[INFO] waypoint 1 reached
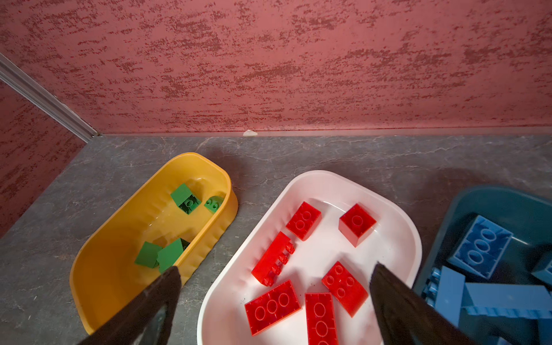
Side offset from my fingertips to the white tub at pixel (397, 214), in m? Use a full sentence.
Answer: For the fingers to line up with the white tub at pixel (397, 214), the hand should shift 0.145 m to the right.
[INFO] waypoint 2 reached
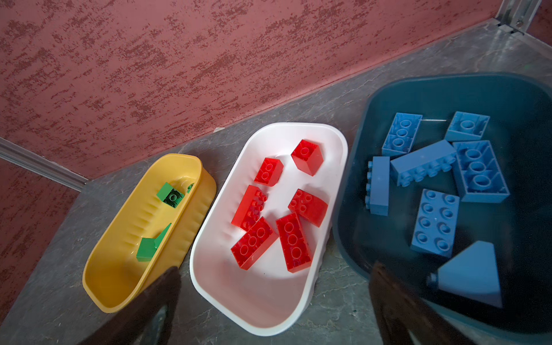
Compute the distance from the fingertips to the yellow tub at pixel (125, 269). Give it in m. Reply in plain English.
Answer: Distance from the fingertips to the yellow tub at pixel (125, 269): 0.413 m.
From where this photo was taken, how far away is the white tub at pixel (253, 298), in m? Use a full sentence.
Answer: From the look of it, the white tub at pixel (253, 298) is 0.249 m from the camera.
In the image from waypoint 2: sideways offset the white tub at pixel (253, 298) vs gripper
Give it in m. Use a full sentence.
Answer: In the left-right direction, the white tub at pixel (253, 298) is displaced from the claw by 0.022 m to the left.
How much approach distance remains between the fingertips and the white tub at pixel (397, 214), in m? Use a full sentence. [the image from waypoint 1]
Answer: For the fingertips to be even with the white tub at pixel (397, 214), the arm must advance 0.112 m.
